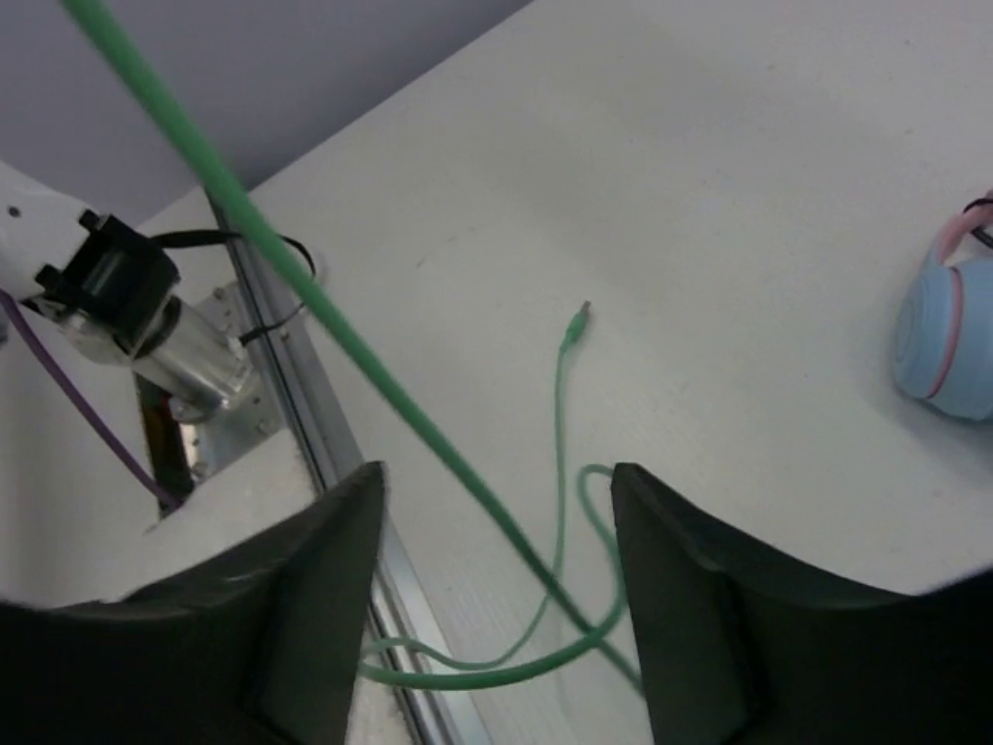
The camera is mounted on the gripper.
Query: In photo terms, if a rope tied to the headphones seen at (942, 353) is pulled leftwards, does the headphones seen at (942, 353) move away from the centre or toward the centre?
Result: toward the centre
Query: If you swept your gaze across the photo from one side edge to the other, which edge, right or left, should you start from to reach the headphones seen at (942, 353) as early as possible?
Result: right
